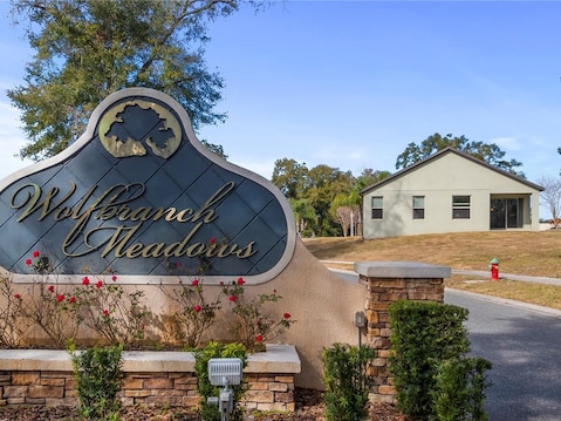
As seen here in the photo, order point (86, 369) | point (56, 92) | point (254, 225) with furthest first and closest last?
1. point (56, 92)
2. point (254, 225)
3. point (86, 369)

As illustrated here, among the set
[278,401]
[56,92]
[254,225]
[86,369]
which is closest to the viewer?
[86,369]

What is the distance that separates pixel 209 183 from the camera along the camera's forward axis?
5539 mm

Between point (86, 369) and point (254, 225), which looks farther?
point (254, 225)

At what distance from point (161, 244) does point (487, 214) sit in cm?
3091

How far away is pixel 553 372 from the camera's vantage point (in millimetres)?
6748

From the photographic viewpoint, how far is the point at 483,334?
9.07 metres

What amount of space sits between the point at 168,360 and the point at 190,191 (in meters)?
1.86

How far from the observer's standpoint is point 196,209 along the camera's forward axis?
18.0 feet

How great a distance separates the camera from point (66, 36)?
20.1 metres

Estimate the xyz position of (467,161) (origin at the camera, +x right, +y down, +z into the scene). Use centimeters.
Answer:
(1205, -317, 3224)

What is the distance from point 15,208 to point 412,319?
14.3 feet

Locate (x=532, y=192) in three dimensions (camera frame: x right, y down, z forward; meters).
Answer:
(16.48, -1.15, 32.96)

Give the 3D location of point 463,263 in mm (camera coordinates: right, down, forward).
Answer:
(8325, 2410, 22834)

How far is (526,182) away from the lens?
3265 cm

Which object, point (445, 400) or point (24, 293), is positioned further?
point (24, 293)

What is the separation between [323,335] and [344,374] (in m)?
1.42

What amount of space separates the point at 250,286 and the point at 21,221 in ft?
8.69

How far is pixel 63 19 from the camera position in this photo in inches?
785

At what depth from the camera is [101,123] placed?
553 cm

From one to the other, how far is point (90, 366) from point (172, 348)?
4.43 feet

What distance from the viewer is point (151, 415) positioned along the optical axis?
446cm
